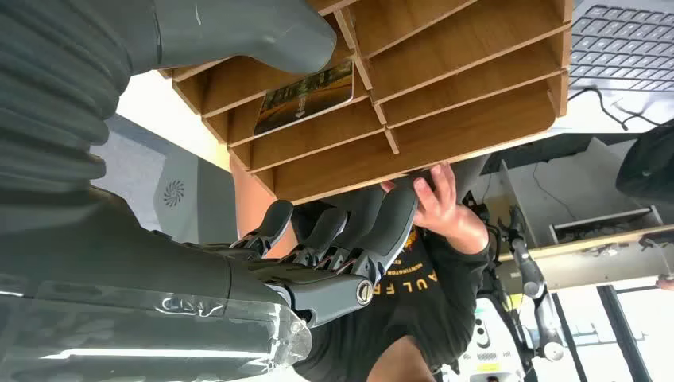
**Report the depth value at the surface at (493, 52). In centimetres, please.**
about 16.5 centimetres

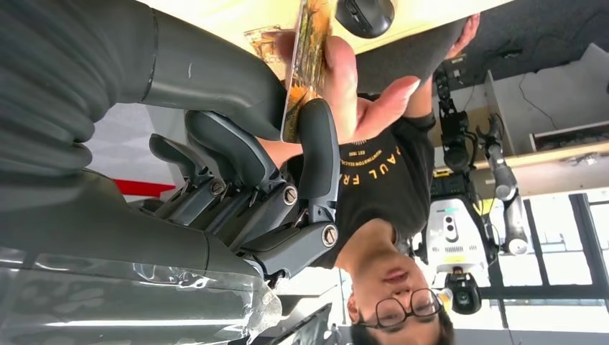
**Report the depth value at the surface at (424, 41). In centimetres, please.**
about 52.0 centimetres

